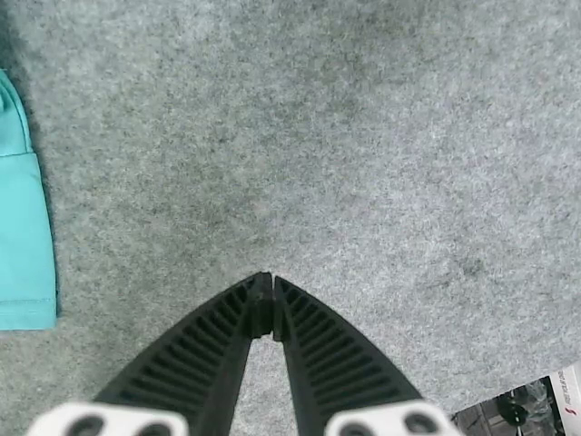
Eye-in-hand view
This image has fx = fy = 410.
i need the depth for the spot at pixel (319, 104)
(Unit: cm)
23 cm

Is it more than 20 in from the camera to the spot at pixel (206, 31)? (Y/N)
N

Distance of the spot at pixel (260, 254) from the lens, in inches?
10 in

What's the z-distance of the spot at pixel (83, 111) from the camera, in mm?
218 mm

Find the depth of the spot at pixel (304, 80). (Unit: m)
0.22 m

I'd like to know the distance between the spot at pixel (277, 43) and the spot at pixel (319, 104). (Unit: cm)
4 cm

